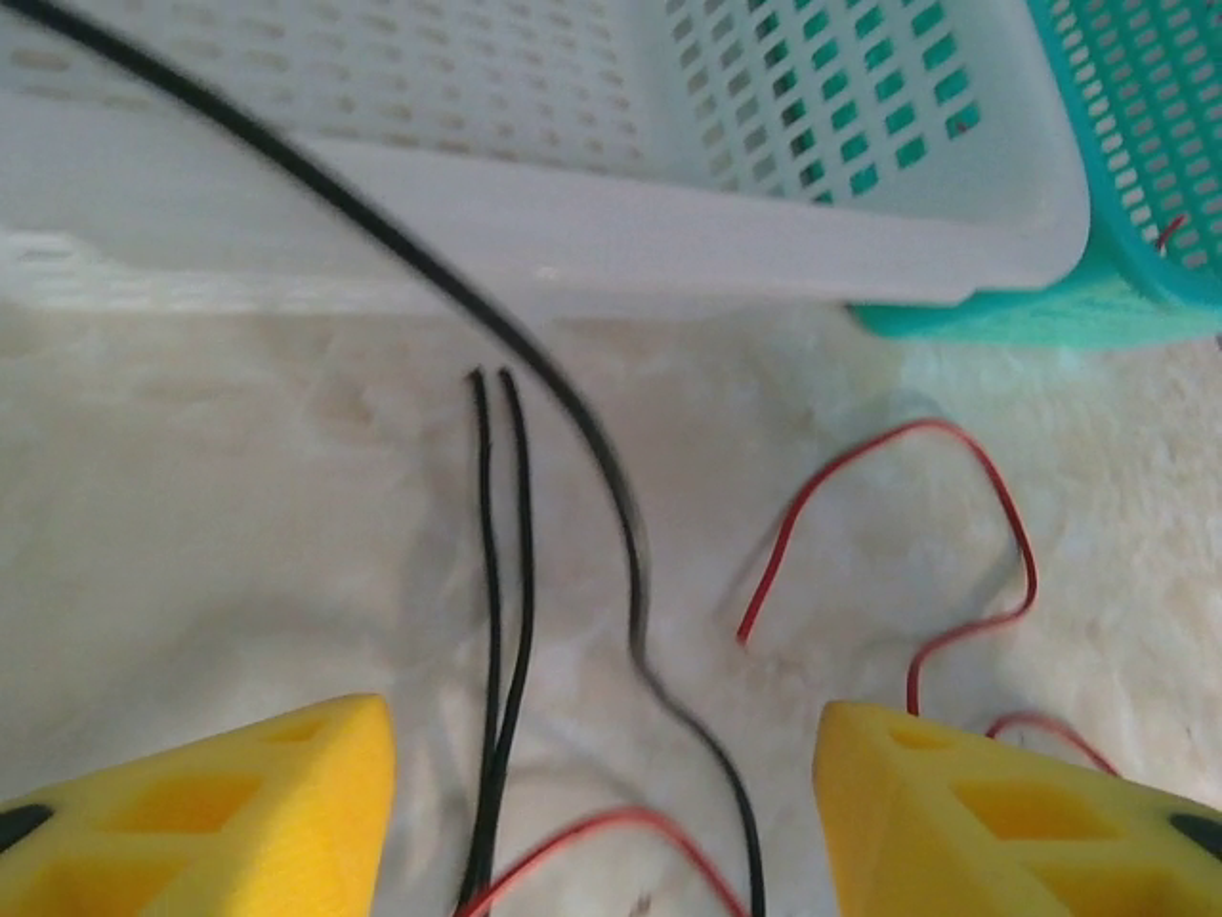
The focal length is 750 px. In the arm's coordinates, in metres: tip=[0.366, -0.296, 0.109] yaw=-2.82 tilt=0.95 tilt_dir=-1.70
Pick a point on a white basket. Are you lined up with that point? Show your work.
White basket: pixel (604, 153)
Spot straight below the gripper: (391, 741)
Gap right in the picture: about 0.046 m
Gap up in the picture: about 0.177 m
Picture right, in the arm's axes = (cos(yaw), sin(yaw)) = (cos(-2.82), sin(-2.82)) = (-0.949, -0.316)
Picture up, in the arm's axes = (-sin(yaw), cos(yaw)) = (0.316, -0.949)
Move = gap right * picture right + gap up * picture up = 0.046 * (-0.949, -0.316) + 0.177 * (0.316, -0.949) = (0.012, -0.183) m
New position = tip + move = (0.366, -0.296) + (0.012, -0.183) = (0.378, -0.479) m
Length of the move = sqrt(0.012^2 + (-0.183)^2) = 0.183 m
Lined up (within 0.02 m)? 0.183 >= 0.02, so no
